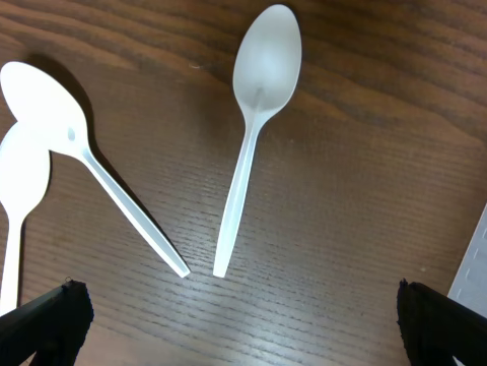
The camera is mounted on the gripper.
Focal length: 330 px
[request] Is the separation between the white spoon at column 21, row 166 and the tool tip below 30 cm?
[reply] Yes
